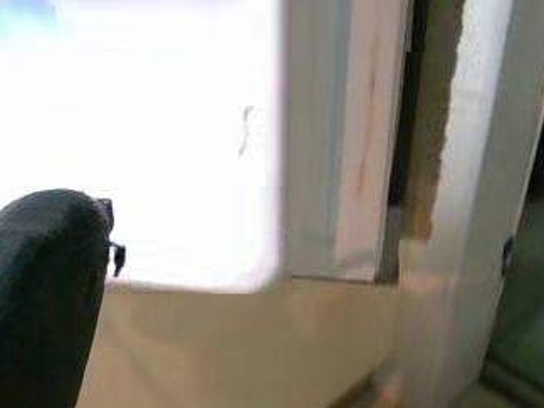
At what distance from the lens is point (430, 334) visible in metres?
0.85

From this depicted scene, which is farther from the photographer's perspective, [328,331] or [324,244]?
[328,331]

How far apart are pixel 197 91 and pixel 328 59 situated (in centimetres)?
6.7

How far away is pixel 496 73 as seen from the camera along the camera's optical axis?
630mm

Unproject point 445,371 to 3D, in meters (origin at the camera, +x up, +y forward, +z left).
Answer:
(-0.218, 0.900, -0.228)

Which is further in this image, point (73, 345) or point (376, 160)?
point (376, 160)

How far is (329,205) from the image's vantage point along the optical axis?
299 millimetres

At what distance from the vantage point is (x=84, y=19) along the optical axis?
0.29m

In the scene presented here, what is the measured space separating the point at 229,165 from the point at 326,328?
57.1 cm

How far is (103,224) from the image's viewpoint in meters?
0.10

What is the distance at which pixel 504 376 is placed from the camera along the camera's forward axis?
1032 millimetres

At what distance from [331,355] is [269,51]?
2.246 ft

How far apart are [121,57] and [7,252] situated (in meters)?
0.23

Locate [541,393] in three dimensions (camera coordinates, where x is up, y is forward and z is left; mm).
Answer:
(-279, 1013, -398)

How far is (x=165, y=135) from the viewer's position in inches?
12.09

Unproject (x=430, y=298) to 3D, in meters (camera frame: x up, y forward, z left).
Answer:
(-0.110, 0.805, -0.187)

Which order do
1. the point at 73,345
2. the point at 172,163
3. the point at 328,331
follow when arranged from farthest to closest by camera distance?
the point at 328,331
the point at 172,163
the point at 73,345

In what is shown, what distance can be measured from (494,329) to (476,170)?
444 millimetres

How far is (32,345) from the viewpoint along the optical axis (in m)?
0.07

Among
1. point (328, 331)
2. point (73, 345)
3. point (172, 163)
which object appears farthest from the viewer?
point (328, 331)

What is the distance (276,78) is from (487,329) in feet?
2.45

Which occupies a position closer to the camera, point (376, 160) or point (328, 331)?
point (376, 160)

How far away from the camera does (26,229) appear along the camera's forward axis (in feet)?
0.26
